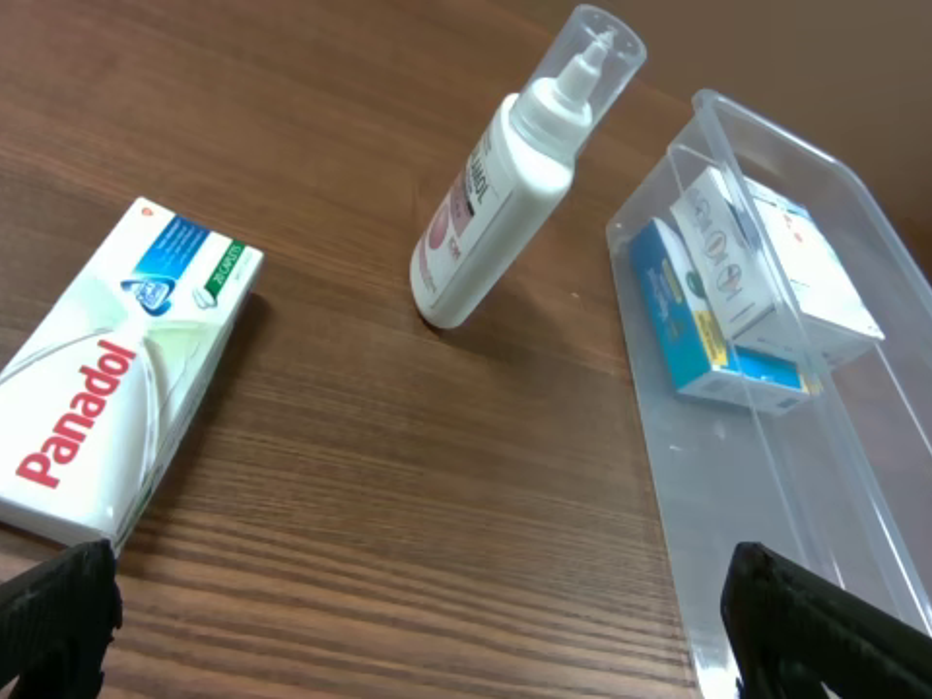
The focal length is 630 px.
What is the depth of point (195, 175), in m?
0.289
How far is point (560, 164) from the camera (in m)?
0.237
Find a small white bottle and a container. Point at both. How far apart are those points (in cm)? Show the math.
Small white bottle: pixel (511, 185), depth ≈ 23.3 cm
Container: pixel (903, 406), depth ≈ 31.7 cm
Offset in the image plane ≈ 23.0 cm
Depth offset = 31.7 - 23.3 = 8.4 cm
Distance = √(offset in the image plane² + depth offset²) = √(23.0² + 8.4²) = 24.5 cm
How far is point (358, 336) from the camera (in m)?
0.278
